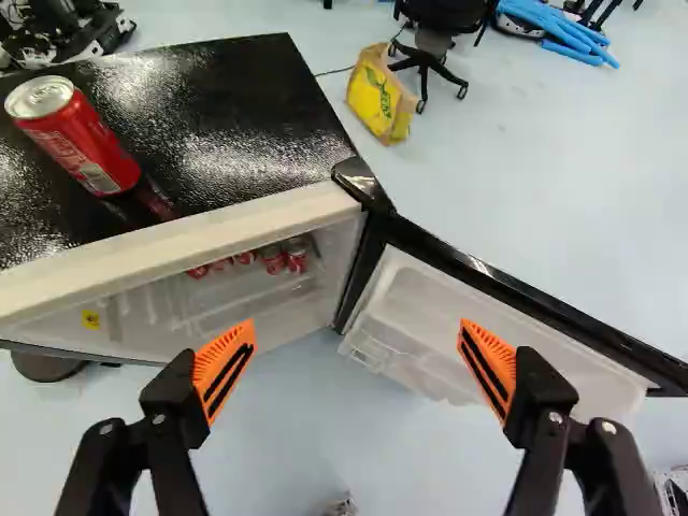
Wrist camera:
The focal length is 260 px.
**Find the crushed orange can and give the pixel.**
I'd need a view that shows the crushed orange can, and this one doesn't.

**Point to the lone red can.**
(82, 140)

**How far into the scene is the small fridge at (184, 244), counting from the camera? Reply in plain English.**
About 27.3 cm.

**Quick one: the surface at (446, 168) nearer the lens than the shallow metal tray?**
I don't see any shallow metal tray in this image.

